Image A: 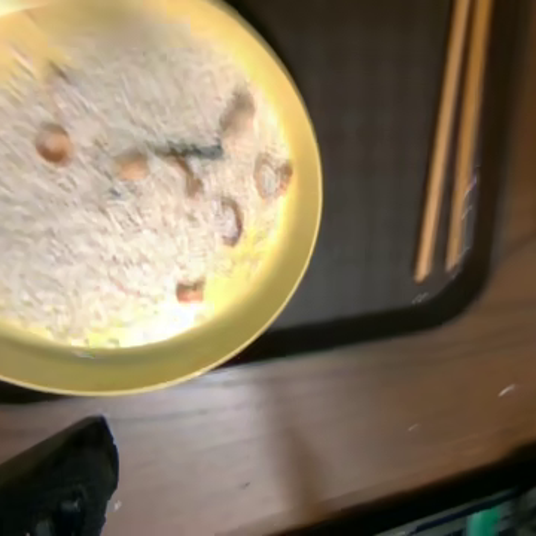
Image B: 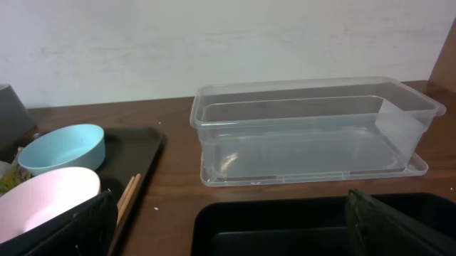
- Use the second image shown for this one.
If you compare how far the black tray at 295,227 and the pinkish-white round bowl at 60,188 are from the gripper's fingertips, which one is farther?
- The pinkish-white round bowl
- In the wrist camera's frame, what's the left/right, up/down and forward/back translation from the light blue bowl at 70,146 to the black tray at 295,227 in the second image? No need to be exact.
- Right 36 cm, down 8 cm, back 15 cm
